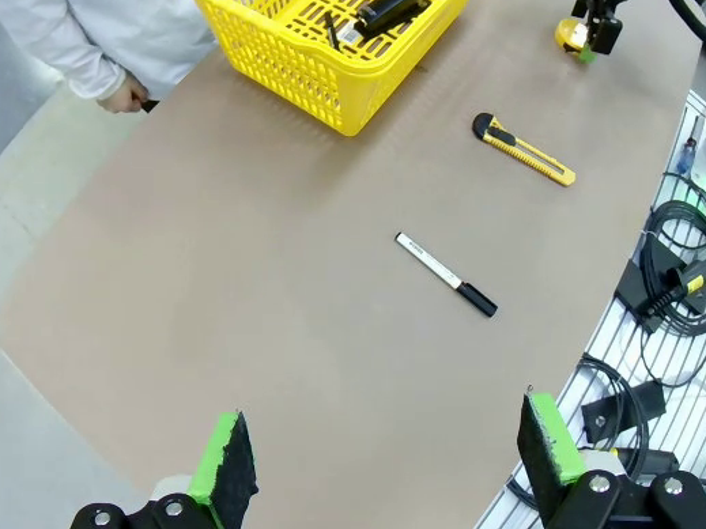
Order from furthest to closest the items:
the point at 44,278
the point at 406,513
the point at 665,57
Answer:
the point at 665,57, the point at 44,278, the point at 406,513

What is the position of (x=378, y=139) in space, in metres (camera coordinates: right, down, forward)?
(0.031, -0.148, 0.572)

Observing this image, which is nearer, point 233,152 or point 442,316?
point 442,316

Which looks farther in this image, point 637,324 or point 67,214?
point 637,324

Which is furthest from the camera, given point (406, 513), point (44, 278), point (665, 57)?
point (665, 57)

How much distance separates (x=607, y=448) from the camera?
23.85 inches

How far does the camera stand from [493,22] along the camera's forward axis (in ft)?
2.080

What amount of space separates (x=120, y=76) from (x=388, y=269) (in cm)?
53.9

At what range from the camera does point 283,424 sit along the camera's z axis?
19.11 inches

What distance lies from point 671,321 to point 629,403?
0.155 m

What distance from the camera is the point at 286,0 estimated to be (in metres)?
0.593

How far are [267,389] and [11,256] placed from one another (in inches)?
53.73

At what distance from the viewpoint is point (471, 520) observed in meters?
0.470

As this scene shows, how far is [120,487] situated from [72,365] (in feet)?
3.099

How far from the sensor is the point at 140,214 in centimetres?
53.3

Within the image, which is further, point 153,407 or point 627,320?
point 627,320

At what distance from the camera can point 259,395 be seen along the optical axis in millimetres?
492

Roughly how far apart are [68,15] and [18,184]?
114.7cm

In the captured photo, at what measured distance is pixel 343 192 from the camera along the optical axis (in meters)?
0.553

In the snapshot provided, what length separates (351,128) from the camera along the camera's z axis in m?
0.536

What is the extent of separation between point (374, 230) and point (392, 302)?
0.270 ft

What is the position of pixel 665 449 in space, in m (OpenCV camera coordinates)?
(0.499, 0.294, 0.636)

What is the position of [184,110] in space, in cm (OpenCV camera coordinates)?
(-20.9, -19.1, 56.9)
